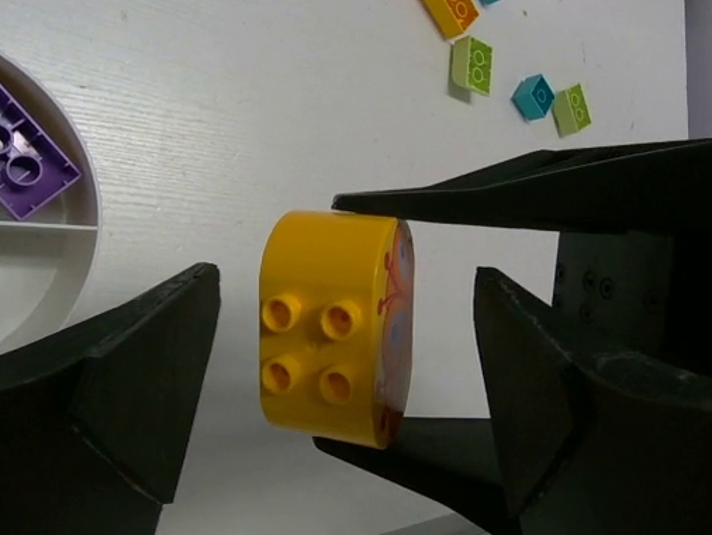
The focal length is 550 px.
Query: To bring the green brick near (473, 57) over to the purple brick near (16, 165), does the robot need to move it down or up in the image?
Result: Down
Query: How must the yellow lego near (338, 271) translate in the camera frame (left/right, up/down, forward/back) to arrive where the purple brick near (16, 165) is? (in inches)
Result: Left by 5.5 inches, up by 1.3 inches and forward by 3.7 inches
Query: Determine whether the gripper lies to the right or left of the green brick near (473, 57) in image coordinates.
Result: Left
